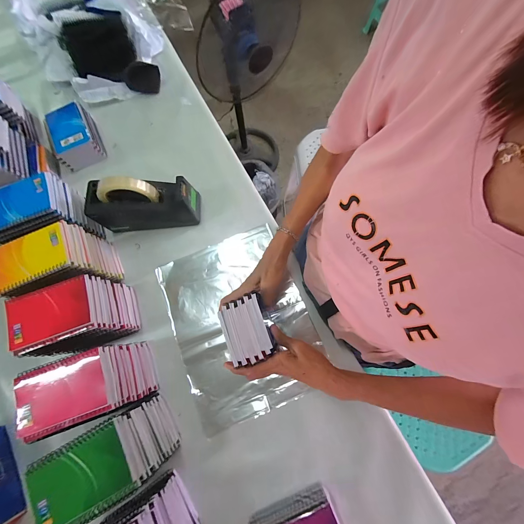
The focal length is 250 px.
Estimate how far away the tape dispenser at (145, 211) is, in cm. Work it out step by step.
Endpoints: (84, 208), (200, 202)
Actual span ≈ 23.7 cm
Apparent span = √((200 − 84)² + (208 − 202)²) = 116 px
Distance = focal length × actual span ÷ apparent span = 250 × 23.7 ÷ 116 = 51.1 cm
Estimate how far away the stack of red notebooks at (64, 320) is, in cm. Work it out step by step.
Endpoints: (7, 335), (136, 297)
Actual span ≈ 23.8 cm
Apparent span = √((136 − 7)² + (335 − 297)²) = 134 px
Distance = focal length × actual span ÷ apparent span = 250 × 23.8 ÷ 134 = 44.4 cm
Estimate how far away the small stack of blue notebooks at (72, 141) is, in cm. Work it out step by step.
Endpoints: (61, 106), (87, 167)
Actual span ≈ 15.7 cm
Apparent span = √((87 − 61)² + (167 − 106)²) = 66 px
Distance = focal length × actual span ÷ apparent span = 250 × 15.7 ÷ 66 = 59.5 cm
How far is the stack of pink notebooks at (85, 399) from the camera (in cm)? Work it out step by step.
Endpoints: (16, 412), (154, 361)
Actual span ≈ 24.2 cm
Apparent span = √((154 − 16)² + (412 − 361)²) = 147 px
Distance = focal length × actual span ÷ apparent span = 250 × 24.2 ÷ 147 = 41.2 cm
